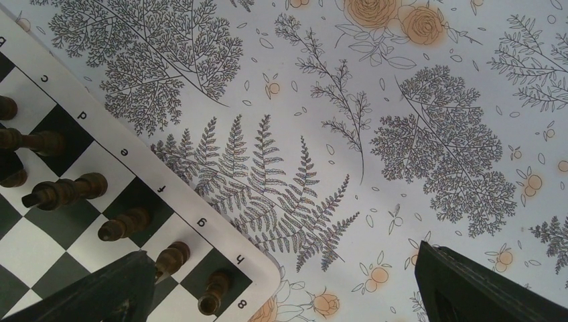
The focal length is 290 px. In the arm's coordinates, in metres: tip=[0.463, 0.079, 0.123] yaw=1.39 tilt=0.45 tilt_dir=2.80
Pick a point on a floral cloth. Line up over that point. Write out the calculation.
Floral cloth: at (402, 134)
Going straight down, the gripper lands at: (282, 211)
Gap right in the image ~ 0.087 m
Gap up in the image ~ 0.053 m
Image right, in the arm's axes = (cos(yaw), sin(yaw)) = (cos(1.39), sin(1.39)) = (0.180, 0.984)
Image up, in the arm's axes = (-sin(yaw), cos(yaw)) = (-0.984, 0.180)
Move = gap right * image right + gap up * image up = 0.087 * (0.180, 0.984) + 0.053 * (-0.984, 0.180) = (-0.036, 0.095) m
Target = tip + move = (0.463, 0.079) + (-0.036, 0.095) = (0.427, 0.174) m
Distance to move = sqrt((-0.036)**2 + 0.095**2) = 0.102 m
Lined up before moving (within 0.02 m)? 0.102 >= 0.02, so no
